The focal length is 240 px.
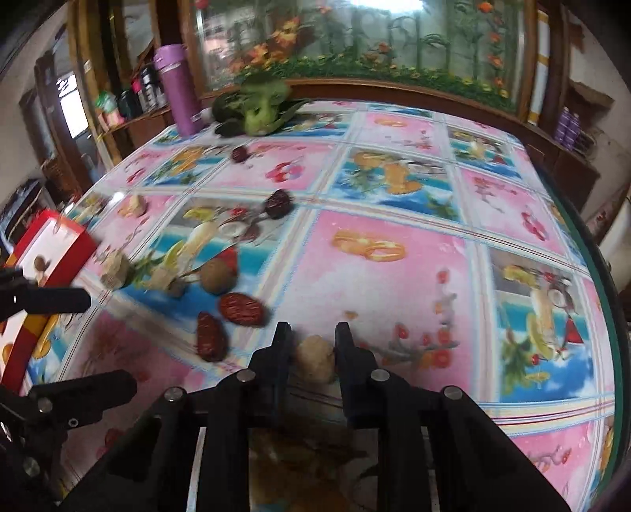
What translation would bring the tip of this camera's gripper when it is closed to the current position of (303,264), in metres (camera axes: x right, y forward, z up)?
(-0.007, 0.035, 0.037)

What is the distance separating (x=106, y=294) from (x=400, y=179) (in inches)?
12.04

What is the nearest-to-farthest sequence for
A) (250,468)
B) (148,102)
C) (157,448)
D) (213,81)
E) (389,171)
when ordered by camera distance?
(157,448) < (250,468) < (389,171) < (213,81) < (148,102)

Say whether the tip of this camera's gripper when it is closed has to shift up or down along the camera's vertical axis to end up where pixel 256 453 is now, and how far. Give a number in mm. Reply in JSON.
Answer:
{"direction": "down", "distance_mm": 54}

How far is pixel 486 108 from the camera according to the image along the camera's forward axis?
741mm

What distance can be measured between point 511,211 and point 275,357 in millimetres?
275

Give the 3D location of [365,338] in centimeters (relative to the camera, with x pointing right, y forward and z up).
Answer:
(2.9, 12.8, -4.0)

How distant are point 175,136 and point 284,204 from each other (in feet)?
1.478

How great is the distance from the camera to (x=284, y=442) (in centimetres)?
9.4

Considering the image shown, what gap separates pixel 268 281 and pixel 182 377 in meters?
0.083

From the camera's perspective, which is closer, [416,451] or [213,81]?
[416,451]

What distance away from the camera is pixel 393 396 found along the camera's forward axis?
67 mm

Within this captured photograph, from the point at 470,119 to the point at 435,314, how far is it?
3.975 feet

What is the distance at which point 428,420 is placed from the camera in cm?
6.3

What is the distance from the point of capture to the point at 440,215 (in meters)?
0.191

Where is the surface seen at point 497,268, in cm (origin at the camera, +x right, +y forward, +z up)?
(14.5, 15.0, -0.2)

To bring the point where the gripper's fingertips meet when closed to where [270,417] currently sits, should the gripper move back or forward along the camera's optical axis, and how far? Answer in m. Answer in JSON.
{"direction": "back", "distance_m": 0.063}

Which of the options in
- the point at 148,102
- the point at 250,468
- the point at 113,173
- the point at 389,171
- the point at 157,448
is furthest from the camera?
the point at 148,102

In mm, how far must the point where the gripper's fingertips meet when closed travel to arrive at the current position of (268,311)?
32

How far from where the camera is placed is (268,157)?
27.8 centimetres

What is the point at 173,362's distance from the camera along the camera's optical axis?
121mm

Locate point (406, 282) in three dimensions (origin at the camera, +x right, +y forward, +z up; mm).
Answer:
(61, 149, -11)

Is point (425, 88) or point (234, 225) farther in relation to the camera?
point (425, 88)

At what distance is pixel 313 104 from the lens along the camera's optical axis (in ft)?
1.370

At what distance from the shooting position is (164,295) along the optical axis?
15.3 cm

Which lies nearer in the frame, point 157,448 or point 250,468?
point 157,448

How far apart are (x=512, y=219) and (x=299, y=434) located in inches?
10.47
